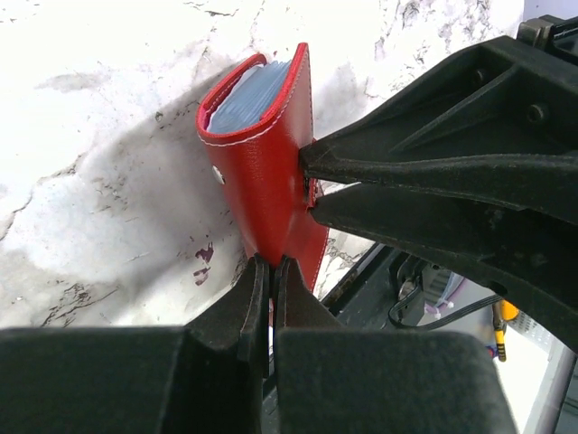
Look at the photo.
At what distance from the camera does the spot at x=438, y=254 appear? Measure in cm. 13.7
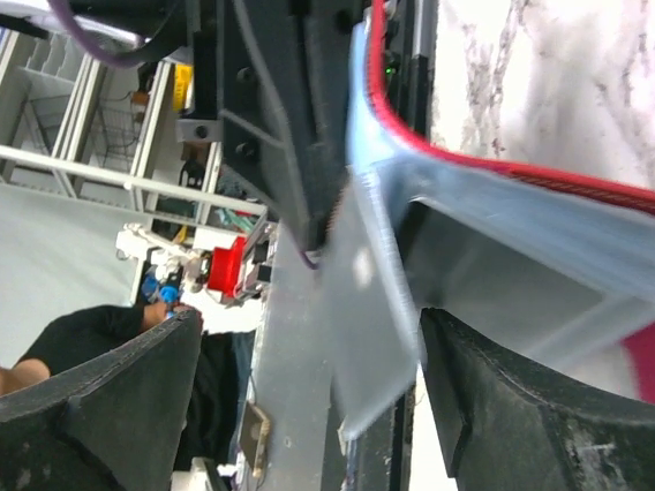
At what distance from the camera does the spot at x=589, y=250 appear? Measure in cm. 11.6
